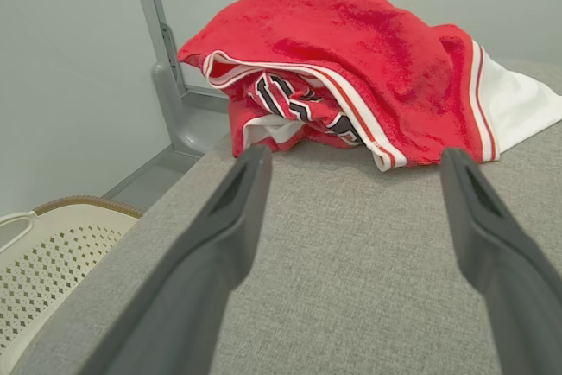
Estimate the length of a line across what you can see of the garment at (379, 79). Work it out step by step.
Actual size ≈ 11.4 cm
Edges: (373, 154), (387, 1)
Size in the image = sqrt((387 - 373)^2 + (154 - 1)^2) = 154 px
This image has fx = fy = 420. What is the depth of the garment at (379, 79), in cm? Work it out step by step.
Depth = focal length * actual size / size in the image = 420 * 11.4 / 154 = 31.1 cm
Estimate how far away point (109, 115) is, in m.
0.700
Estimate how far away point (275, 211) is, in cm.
28.1
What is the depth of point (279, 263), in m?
0.246
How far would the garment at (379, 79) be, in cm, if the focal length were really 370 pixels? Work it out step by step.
Depth = focal length * actual size / size in the image = 370 * 11.4 / 154 = 27.4 cm
